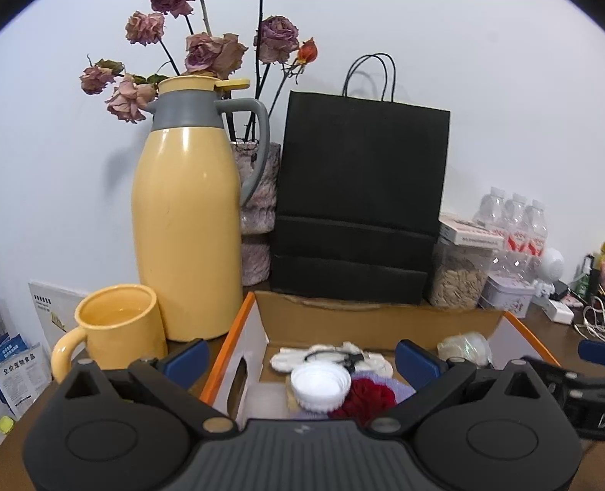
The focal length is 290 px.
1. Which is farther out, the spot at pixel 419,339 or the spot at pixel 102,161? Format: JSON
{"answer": "spot at pixel 102,161"}
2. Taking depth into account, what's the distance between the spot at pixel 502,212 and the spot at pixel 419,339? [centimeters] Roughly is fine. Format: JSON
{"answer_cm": 36}
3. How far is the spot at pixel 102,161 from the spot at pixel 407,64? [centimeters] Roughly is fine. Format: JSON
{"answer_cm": 71}
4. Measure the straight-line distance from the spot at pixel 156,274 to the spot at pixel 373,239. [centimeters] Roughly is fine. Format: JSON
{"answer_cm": 32}
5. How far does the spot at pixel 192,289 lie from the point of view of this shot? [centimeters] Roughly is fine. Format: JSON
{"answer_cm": 30}
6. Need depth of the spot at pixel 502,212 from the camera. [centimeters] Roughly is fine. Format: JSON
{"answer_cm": 48}
